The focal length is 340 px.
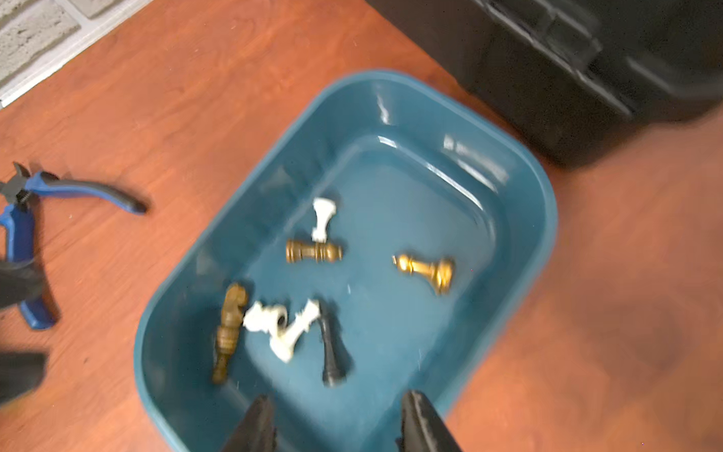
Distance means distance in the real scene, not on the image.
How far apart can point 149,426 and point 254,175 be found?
7.59 inches

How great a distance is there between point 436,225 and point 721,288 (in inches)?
7.37

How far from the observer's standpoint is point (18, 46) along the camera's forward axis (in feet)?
1.24

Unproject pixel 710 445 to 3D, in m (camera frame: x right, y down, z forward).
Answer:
(0.209, 0.123, 0.220)

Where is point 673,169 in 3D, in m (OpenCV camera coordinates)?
(0.226, -0.039, 0.261)

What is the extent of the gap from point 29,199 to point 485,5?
16.19 inches

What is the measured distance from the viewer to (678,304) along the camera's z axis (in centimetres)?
24.0

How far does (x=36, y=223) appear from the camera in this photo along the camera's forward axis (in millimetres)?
299

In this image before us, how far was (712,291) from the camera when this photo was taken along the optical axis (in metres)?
0.24

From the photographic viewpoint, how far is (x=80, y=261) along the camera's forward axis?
0.925 feet

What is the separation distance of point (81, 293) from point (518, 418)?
34.6cm

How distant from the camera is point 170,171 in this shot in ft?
0.97

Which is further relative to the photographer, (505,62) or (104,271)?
(104,271)

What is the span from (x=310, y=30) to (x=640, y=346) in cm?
34.7

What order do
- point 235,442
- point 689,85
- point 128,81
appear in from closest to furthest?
point 235,442
point 689,85
point 128,81

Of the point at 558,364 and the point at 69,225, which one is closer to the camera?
the point at 558,364

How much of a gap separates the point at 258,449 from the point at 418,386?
17.8 centimetres

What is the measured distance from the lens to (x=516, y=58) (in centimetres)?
21.4

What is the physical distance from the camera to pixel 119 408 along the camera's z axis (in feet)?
0.83

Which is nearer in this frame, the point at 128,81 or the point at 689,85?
the point at 689,85

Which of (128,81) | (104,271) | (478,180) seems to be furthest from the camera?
(128,81)

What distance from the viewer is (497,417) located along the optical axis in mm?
231

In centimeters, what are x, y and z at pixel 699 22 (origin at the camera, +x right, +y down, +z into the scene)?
(13.4, -7.5, 14.2)
